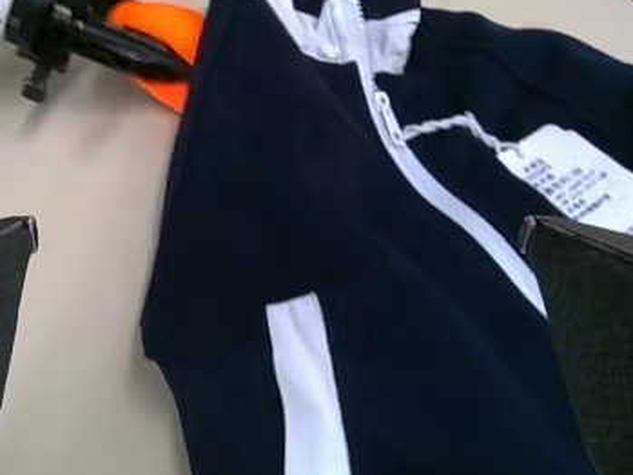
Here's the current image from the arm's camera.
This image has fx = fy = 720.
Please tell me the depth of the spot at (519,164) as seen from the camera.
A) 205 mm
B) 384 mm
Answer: B)
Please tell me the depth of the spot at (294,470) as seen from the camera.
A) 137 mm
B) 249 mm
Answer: B)
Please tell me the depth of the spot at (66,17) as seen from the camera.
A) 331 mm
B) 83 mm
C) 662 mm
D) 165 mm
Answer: A)
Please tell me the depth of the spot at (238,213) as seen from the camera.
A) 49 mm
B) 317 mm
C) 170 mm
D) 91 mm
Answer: B)
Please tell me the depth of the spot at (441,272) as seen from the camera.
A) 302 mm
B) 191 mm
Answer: A)
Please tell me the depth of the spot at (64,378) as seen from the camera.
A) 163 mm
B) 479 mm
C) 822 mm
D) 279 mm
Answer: D)
